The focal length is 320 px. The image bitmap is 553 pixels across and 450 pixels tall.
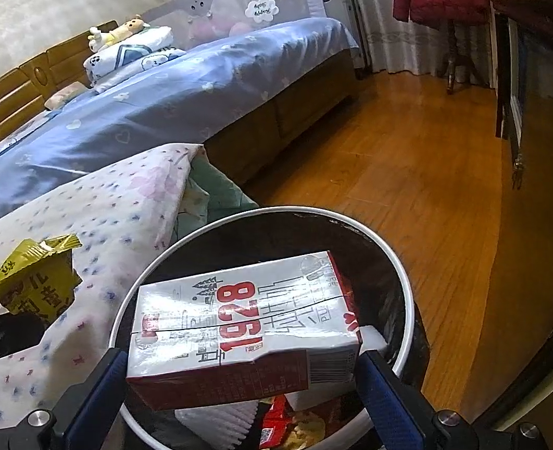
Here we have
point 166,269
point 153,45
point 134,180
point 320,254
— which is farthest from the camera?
point 153,45

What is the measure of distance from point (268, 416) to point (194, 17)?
2.459m

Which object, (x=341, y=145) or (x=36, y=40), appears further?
(x=36, y=40)

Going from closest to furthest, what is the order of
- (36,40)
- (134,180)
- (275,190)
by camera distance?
(134,180)
(275,190)
(36,40)

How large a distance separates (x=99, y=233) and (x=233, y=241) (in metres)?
0.128

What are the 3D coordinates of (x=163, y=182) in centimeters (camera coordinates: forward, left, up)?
(34.3, 12.4, 4.9)

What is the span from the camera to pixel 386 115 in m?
1.506

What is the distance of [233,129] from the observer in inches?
40.21

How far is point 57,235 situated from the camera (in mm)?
301

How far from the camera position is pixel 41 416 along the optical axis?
0.055 m

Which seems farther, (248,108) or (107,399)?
(248,108)

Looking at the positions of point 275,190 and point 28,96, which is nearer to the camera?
point 275,190

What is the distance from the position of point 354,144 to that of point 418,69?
1.270 metres

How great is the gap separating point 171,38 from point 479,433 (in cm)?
208.6

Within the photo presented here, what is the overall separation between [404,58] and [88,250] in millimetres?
2425

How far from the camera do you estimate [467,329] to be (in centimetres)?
59.7

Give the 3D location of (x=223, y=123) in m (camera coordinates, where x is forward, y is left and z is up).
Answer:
(0.954, 0.158, 0.317)

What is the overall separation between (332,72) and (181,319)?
5.207 feet

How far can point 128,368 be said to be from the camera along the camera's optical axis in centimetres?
9.7

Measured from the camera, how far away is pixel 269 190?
1170 mm

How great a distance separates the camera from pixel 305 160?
50.62 inches

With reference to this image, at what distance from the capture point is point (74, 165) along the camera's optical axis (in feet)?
2.024

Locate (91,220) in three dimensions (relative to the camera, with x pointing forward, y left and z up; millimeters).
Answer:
(299, 193, 10)
